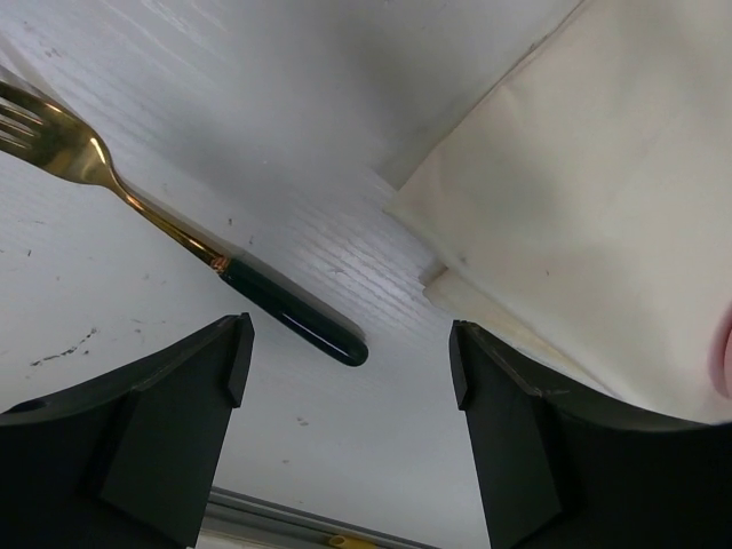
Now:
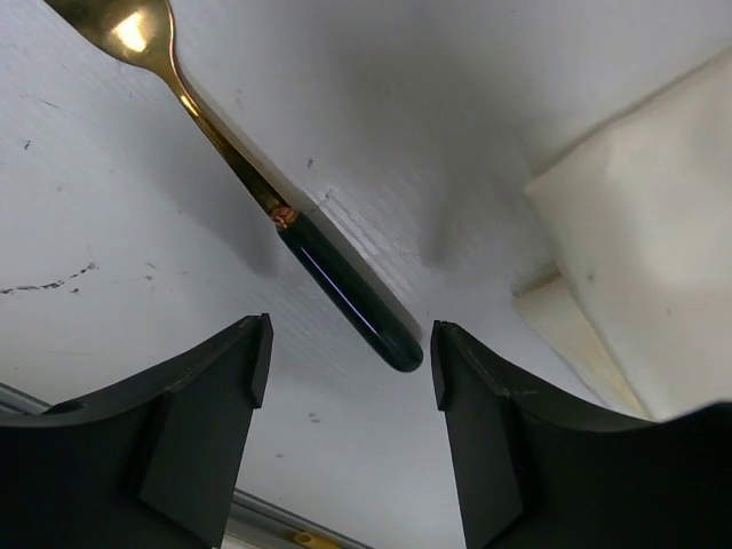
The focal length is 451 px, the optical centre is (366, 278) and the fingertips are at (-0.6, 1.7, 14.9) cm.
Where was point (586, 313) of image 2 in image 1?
[476, 288]
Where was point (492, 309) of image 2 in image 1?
[411, 300]
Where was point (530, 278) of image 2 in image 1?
[432, 269]
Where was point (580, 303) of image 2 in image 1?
[467, 281]
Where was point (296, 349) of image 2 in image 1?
[268, 364]
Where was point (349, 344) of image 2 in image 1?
[309, 353]
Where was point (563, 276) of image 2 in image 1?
[445, 262]
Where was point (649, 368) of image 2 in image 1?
[556, 324]
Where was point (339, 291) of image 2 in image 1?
[279, 310]
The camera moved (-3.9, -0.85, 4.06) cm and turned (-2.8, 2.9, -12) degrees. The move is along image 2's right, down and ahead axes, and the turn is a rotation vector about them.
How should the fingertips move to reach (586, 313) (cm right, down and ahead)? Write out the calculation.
In image 1: (476, 288)
Lens distortion: small
Corrected for the turn = (476, 288) rotated by (2.8, -2.9, 12) degrees = (450, 286)
Disparity in x = 450 - 586 = -136 px
Pixels from centre = 450 - 366 = 84 px
Depth = (focal length * move right - pixels from centre * move ahead) / disparity = (451 * (-3.9) - 84 * 4.06) / (-136) = (-1758.9 - 341.04) / (-136) = -2099.94 / (-136) = 15.4 cm
Right of the camera = (x - centre x) * depth / focal length = (586 - 366) * 15.4 / 451 = 7.5 cm
Down from the camera = (y - centre y) * depth / focal length = (313 - 278) * 15.4 / 451 = 1.2 cm
Offset = (right, down, depth) - fingertips = (7.5, 1.2, 15.4) - (-0.6, 1.7, 14.9) = (8.1, -0.5, 0.5) cm
Between the fingers? no
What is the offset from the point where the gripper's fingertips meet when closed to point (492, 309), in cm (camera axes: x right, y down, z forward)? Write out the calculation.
In image 1: (411, 300)
Lens distortion: small
Corrected for the turn = (411, 300) rotated by (2.8, -2.9, 12) degrees = (385, 285)
Disparity in x = 385 - 492 = -107 px
Pixels from centre = 385 - 366 = 19 px
Depth = (focal length * move right - pixels from centre * move ahead) / disparity = (451 * (-3.9) - 19 * 4.06) / (-107) = (-1758.9 - 77.14) / (-107) = -1836.04 / (-107) = 17.2 cm
Right of the camera = (x - centre x) * depth / focal length = (492 - 366) * 17.2 / 451 = 4.8 cm
Down from the camera = (y - centre y) * depth / focal length = (309 - 278) * 17.2 / 451 = 1.2 cm
Offset = (right, down, depth) - fingertips = (4.8, 1.2, 17.2) - (-0.6, 1.7, 14.9) = (5.4, -0.5, 2.3) cm
Between the fingers? no
